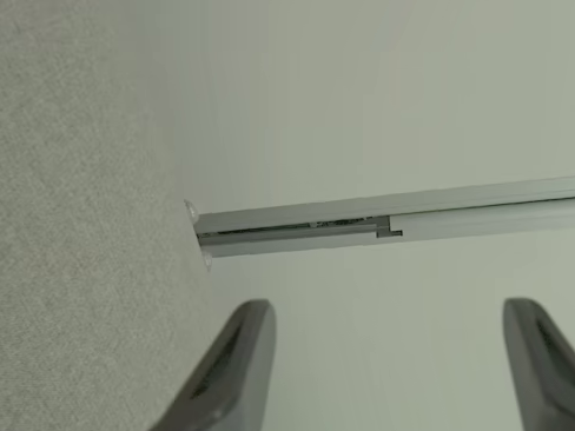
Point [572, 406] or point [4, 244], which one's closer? point [572, 406]
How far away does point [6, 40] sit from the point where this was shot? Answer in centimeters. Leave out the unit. 25.1
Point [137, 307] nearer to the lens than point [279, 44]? Yes
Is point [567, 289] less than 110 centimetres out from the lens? Yes
